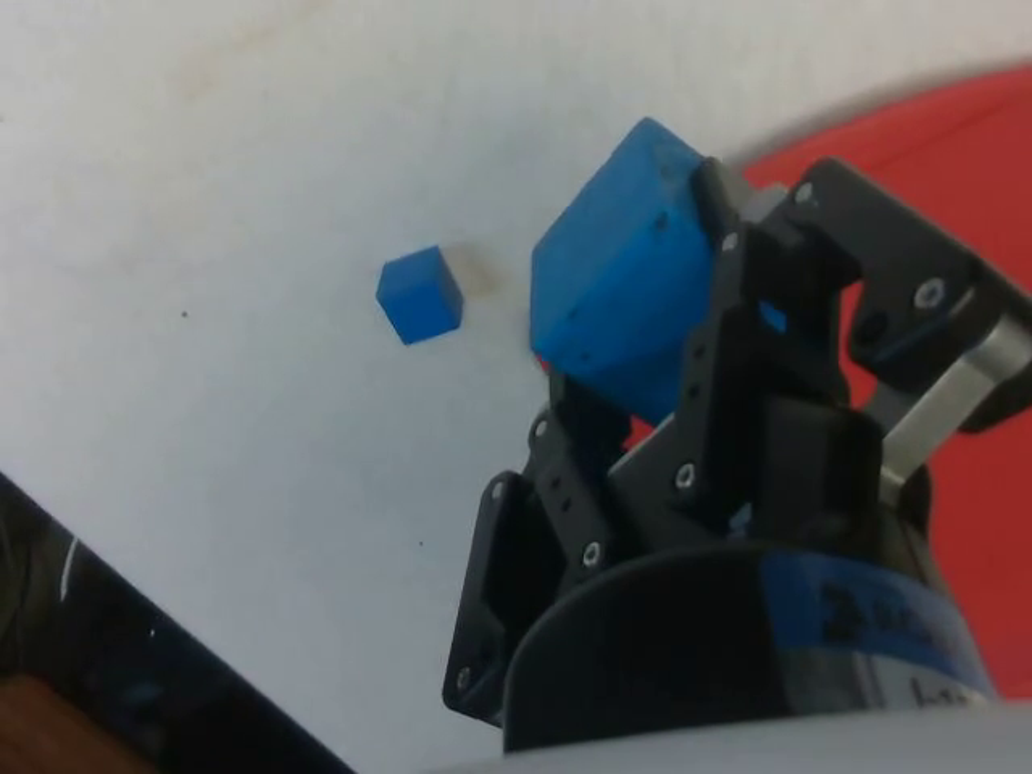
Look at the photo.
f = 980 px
Query: Taking the small blue cube at pixel 420,295 as the fixed target, in which direction, right or left, must the tray at pixel 953,179 travel within the frame?
Result: left
Query: Is the small blue cube at pixel 420,295 less wide than 0.6 in? Yes or no?
Result: no
